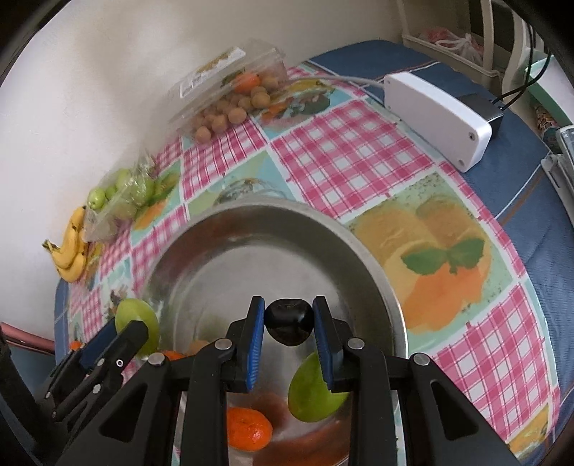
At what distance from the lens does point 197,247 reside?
0.653 ft

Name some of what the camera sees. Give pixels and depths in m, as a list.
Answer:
- dark plum (289,322): 0.111 m

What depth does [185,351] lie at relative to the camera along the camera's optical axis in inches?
7.26

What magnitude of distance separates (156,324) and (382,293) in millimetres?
170

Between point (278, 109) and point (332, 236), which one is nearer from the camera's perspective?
point (332, 236)

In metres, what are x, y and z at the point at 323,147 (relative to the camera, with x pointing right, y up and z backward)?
(0.038, 0.101, -0.205)

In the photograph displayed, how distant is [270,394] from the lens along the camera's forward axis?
14.5 cm

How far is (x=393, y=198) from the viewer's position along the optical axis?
163mm

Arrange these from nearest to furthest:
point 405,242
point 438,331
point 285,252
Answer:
point 438,331 → point 405,242 → point 285,252

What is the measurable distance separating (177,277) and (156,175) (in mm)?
223

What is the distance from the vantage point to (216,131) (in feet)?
0.929

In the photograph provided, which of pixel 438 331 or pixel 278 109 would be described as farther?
pixel 278 109

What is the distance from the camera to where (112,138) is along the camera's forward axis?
0.960ft

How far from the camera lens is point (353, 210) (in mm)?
173

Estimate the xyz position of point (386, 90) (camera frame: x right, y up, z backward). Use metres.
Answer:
(0.106, 0.165, -0.171)

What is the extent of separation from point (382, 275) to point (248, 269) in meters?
0.113

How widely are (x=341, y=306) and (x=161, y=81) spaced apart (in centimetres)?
43.2

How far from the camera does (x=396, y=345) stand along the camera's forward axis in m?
0.100
